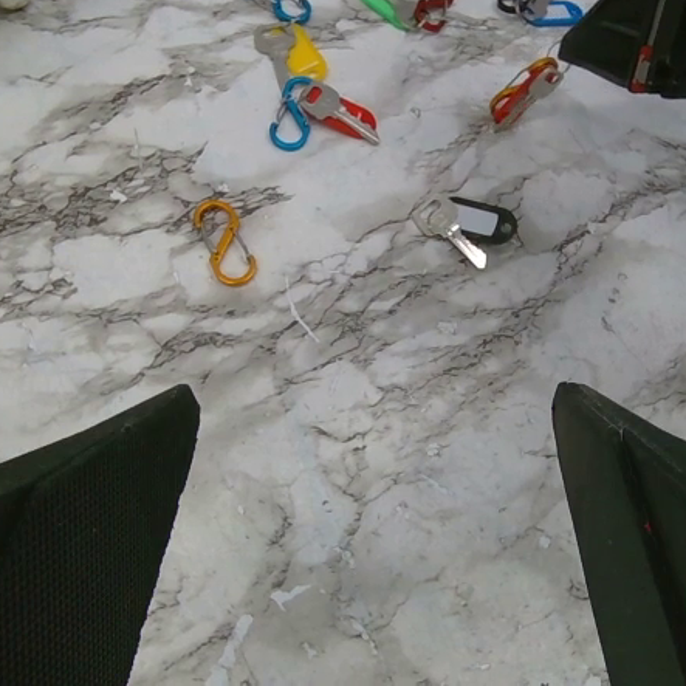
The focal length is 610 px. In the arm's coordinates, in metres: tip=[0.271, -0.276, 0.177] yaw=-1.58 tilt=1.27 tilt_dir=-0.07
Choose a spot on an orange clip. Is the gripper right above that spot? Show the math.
Orange clip: pixel (211, 205)
Where the gripper would land: (320, 484)
Error right in the image ≈ -0.066 m
Error up in the image ≈ 0.145 m
Image right, in the arm's axes = (cos(yaw), sin(yaw)) = (cos(-1.58), sin(-1.58)) = (-0.009, -1.000)
Image up, in the arm's axes = (-sin(yaw), cos(yaw)) = (1.000, -0.009)
Move = error right × image right + error up × image up = -0.066 × (-0.009, -1.000) + 0.145 × (1.000, -0.009) = (0.146, 0.065) m
Goal = tip + move = (0.271, -0.276) + (0.146, 0.065) = (0.417, -0.211) m
Length of the move = √(0.146² + 0.065²) = 0.160 m
Lined up (within 0.02 m)? 0.160 ≥ 0.02, so no
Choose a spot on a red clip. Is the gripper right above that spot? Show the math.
Red clip: pixel (428, 13)
Where the gripper would land: (320, 484)
Error right in the image ≈ 0.058 m
Error up in the image ≈ 0.313 m
Image right, in the arm's axes = (cos(yaw), sin(yaw)) = (cos(-1.58), sin(-1.58)) = (-0.009, -1.000)
Image up, in the arm's axes = (-sin(yaw), cos(yaw)) = (1.000, -0.009)
Move = error right × image right + error up × image up = 0.058 × (-0.009, -1.000) + 0.313 × (1.000, -0.009) = (0.312, -0.061) m
Goal = tip + move = (0.271, -0.276) + (0.312, -0.061) = (0.583, -0.337) m
Length of the move = √(0.312² + (-0.061)²) = 0.318 m
Lined up (within 0.02 m)? 0.318 ≥ 0.02, so no
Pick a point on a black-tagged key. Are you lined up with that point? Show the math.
Black-tagged key: pixel (487, 225)
Where the gripper would land: (320, 484)
Error right in the image ≈ 0.088 m
Error up in the image ≈ 0.145 m
Image right, in the arm's axes = (cos(yaw), sin(yaw)) = (cos(-1.58), sin(-1.58)) = (-0.009, -1.000)
Image up, in the arm's axes = (-sin(yaw), cos(yaw)) = (1.000, -0.009)
Move = error right × image right + error up × image up = 0.088 × (-0.009, -1.000) + 0.145 × (1.000, -0.009) = (0.144, -0.089) m
Goal = tip + move = (0.271, -0.276) + (0.144, -0.089) = (0.415, -0.365) m
Length of the move = √(0.144² + (-0.089)²) = 0.169 m
Lined up (within 0.02 m)? 0.169 ≥ 0.02, so no
